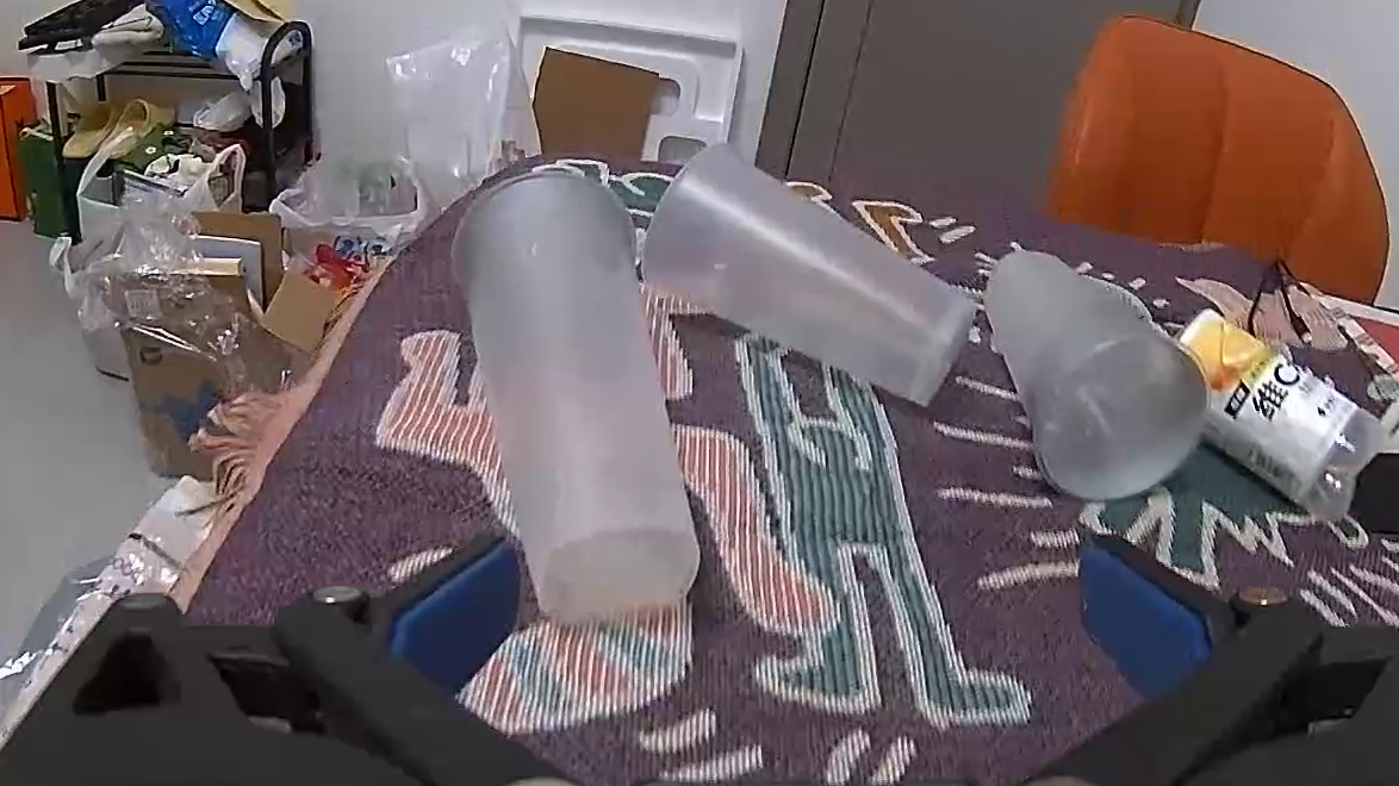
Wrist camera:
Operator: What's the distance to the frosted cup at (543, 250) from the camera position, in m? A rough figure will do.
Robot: I'd estimate 0.34 m.
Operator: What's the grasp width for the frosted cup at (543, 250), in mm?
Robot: 61 mm
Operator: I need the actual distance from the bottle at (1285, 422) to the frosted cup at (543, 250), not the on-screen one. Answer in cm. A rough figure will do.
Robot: roughly 35 cm
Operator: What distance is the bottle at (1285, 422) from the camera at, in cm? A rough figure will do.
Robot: The bottle at (1285, 422) sits about 39 cm away.
